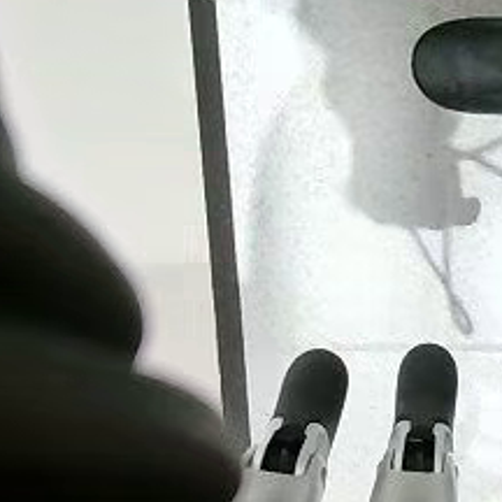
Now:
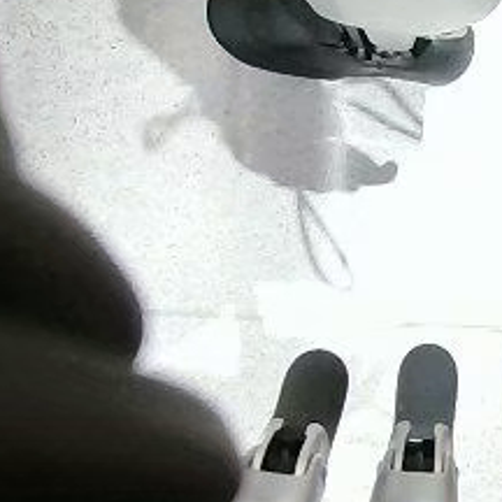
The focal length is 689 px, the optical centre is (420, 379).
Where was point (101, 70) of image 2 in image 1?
[314, 129]
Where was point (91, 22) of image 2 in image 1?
[306, 87]
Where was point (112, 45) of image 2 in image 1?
[324, 105]
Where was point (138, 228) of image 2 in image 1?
[347, 269]
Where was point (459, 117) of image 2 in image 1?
out of view
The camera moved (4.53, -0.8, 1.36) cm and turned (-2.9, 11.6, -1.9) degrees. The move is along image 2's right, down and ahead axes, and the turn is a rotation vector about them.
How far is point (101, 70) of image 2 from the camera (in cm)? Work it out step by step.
Same point in image 1: (314, 129)
Lens distortion: small
Without the rotation = (314, 129) rotated by (2.9, -11.6, 1.9) degrees = (170, 68)
Shift in x = 170 - 101 = 69 px
Pixels from centre = 170 - 420 = -250 px
Depth = (focal length × move right - pixels from centre × move ahead) / shift = (689 × 4.53 - (-250) × 1.36) / 69 = (3121.17 - (-340)) / 69 = 3461.17 / 69 = 50.2 cm
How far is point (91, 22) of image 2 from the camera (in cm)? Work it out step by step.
Same point in image 1: (306, 87)
Lens distortion: small
Without the rotation = (306, 87) rotated by (2.9, -11.6, 1.9) degrees = (162, 21)
Shift in x = 162 - 91 = 71 px
Pixels from centre = 162 - 420 = -258 px
Depth = (focal length × move right - pixels from centre × move ahead) / shift = (689 × 4.53 - (-258) × 1.36) / 71 = (3121.17 - (-350.88)) / 71 = 3472.05 / 71 = 48.9 cm
